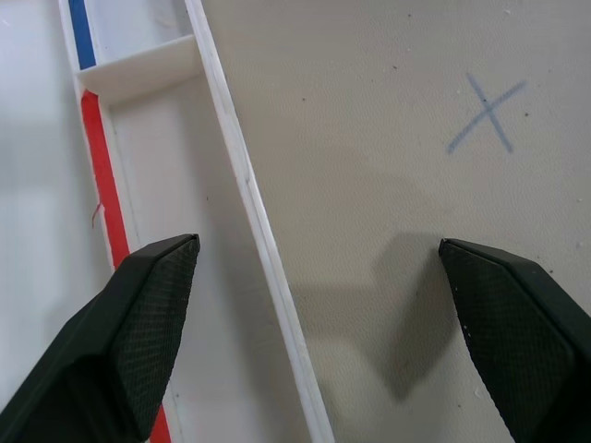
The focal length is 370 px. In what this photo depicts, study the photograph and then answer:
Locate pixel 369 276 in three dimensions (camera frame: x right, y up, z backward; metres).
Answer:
(0.021, -0.015, -0.104)

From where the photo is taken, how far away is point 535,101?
0.113 metres

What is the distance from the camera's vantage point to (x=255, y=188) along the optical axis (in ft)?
0.330

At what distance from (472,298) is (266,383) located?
2.28 inches

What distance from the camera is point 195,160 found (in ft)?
0.381

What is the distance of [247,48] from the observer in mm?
121

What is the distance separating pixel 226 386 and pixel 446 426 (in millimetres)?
59

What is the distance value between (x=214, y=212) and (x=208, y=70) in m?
0.042

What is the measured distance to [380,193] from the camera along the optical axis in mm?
109

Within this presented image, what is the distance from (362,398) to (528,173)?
82mm

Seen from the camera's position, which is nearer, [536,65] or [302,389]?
[302,389]

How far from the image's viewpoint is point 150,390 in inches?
2.73

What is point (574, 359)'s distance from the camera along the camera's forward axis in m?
0.057

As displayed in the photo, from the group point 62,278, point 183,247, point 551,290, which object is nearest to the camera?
point 551,290

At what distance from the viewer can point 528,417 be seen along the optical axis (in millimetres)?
67

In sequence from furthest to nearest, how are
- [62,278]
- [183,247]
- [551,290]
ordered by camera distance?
[62,278] > [183,247] > [551,290]

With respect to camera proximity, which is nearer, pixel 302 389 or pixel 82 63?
pixel 302 389

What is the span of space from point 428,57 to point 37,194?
13.9cm

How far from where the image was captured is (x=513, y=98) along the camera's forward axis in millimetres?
113

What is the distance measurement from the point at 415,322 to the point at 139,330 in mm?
71

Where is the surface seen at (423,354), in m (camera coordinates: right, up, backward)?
(0.035, -0.036, -0.098)

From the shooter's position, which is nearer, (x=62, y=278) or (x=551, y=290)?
(x=551, y=290)

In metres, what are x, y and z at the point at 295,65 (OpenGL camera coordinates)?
(0.000, 0.052, -0.119)
